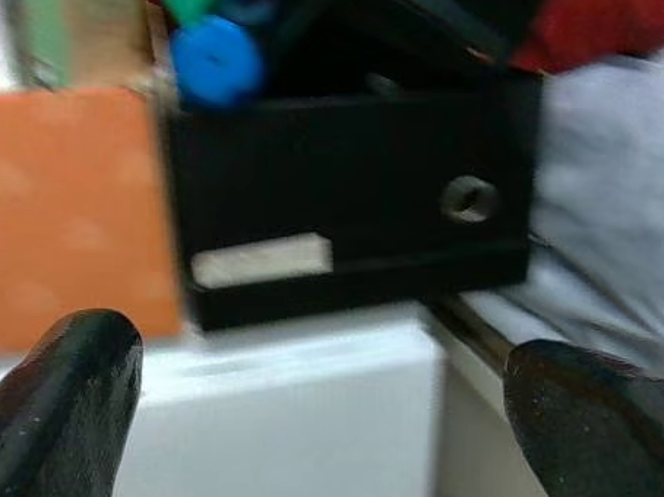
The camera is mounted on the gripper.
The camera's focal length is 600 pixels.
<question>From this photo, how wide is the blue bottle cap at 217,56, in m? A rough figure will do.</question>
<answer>0.04 m.</answer>
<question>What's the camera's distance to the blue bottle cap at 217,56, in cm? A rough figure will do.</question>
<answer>27 cm.</answer>
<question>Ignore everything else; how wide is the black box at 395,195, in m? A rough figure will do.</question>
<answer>0.12 m.</answer>
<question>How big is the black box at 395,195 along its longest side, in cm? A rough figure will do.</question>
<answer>19 cm.</answer>
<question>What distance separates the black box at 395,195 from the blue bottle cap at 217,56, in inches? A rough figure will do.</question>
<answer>4 in.</answer>
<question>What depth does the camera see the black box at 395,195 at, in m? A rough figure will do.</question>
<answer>0.31 m.</answer>
